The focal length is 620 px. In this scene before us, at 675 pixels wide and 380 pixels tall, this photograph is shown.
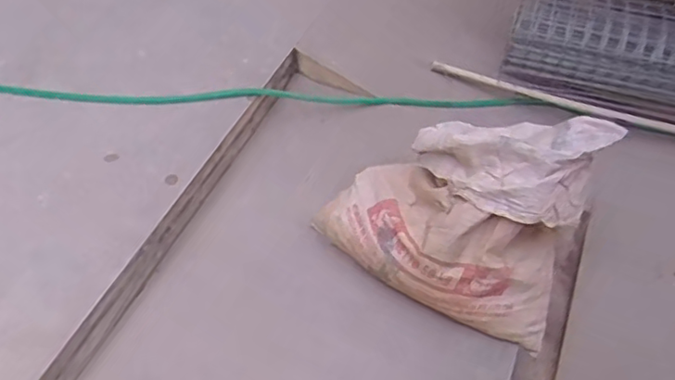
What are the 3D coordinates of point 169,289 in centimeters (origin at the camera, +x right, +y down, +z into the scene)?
(-35.5, 21.0, 130.7)

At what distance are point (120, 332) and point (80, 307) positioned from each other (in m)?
0.102

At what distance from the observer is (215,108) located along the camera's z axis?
151.8cm

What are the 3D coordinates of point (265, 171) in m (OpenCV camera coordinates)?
(-0.173, -0.043, 1.492)

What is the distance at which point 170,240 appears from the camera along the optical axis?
1355 mm

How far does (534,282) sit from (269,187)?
634 mm

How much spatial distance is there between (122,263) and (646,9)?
1.388 m

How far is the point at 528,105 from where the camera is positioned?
1.725 m

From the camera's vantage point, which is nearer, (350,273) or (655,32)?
(350,273)

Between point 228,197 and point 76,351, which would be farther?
point 228,197

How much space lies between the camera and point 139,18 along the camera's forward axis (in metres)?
1.643

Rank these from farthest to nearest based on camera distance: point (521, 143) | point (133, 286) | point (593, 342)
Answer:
point (593, 342) → point (133, 286) → point (521, 143)

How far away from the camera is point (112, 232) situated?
132.8 centimetres

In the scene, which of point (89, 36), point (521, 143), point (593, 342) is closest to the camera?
point (521, 143)

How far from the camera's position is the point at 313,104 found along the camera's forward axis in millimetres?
1576

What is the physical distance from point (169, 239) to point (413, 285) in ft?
1.766

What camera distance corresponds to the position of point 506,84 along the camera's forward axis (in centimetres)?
172.2

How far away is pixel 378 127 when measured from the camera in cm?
154.0

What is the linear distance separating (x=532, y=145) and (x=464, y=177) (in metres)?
0.137

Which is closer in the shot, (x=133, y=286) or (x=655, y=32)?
(x=133, y=286)

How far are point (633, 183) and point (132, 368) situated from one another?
1282 millimetres

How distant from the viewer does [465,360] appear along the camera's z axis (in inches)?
46.32

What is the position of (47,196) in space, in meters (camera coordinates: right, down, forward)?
(-0.649, 0.014, 1.389)
